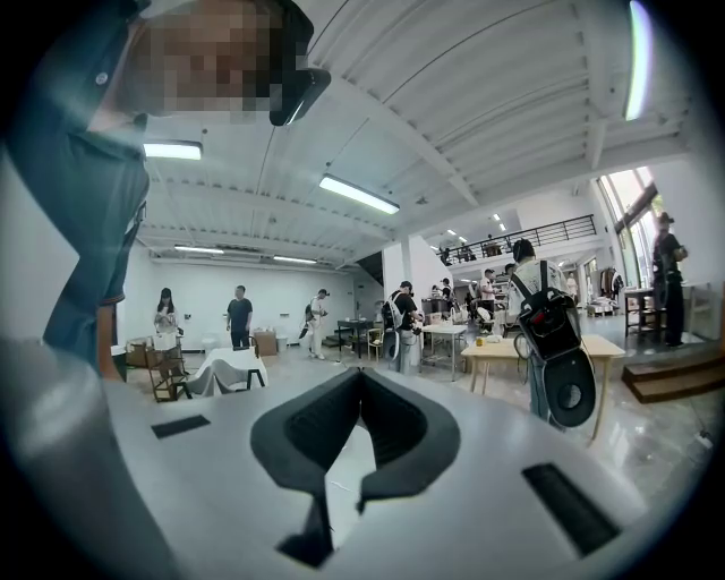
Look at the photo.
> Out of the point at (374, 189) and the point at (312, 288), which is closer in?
The closer one is the point at (374, 189).
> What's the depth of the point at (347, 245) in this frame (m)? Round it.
4.6 meters from the camera.
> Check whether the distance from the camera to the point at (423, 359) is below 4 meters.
yes
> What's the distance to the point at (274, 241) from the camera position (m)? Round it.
Close to 3.8 meters.
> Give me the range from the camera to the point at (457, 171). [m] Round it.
The camera is 1.9 meters from the point at (457, 171).
